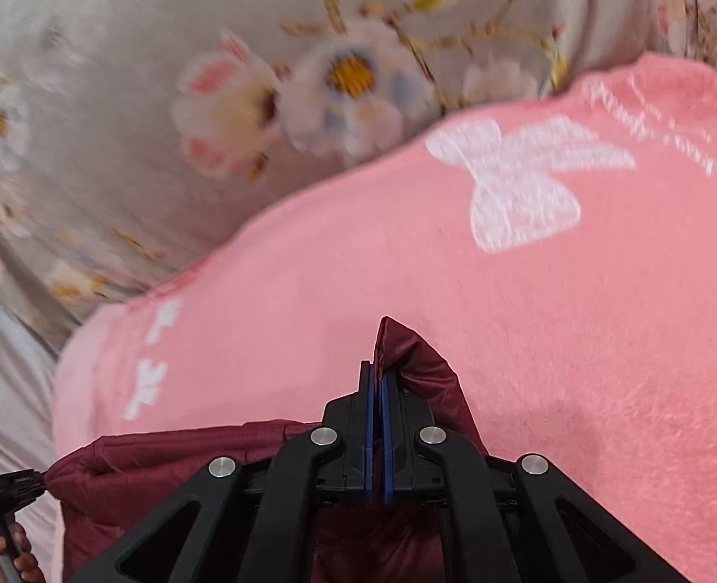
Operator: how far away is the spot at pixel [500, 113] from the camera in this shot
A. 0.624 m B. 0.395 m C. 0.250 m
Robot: B
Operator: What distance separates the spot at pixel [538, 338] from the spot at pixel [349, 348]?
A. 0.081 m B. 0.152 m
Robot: B
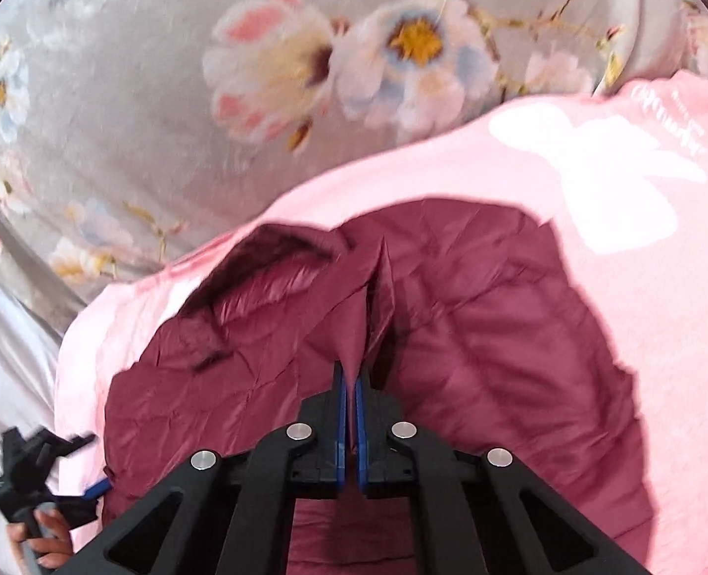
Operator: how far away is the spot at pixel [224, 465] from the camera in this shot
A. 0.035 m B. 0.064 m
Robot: B
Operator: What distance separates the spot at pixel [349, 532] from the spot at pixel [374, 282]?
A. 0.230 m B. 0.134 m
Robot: B
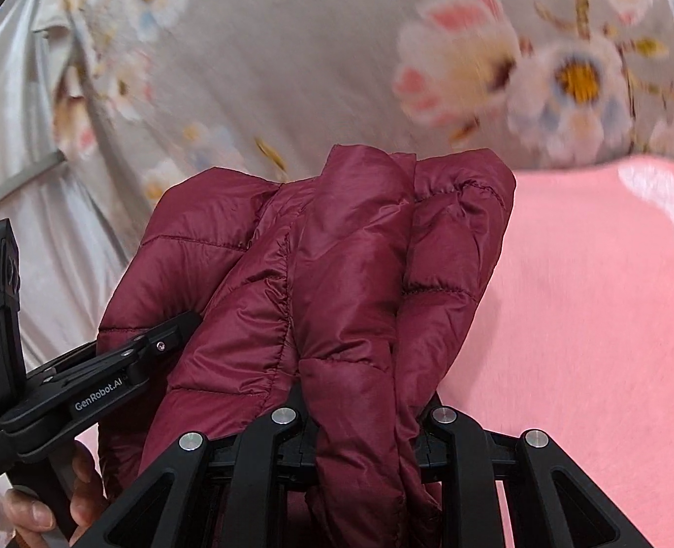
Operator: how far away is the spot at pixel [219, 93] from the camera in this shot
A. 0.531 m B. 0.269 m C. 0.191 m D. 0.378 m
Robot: D
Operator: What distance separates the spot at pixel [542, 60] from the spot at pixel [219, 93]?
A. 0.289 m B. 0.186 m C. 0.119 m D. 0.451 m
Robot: D
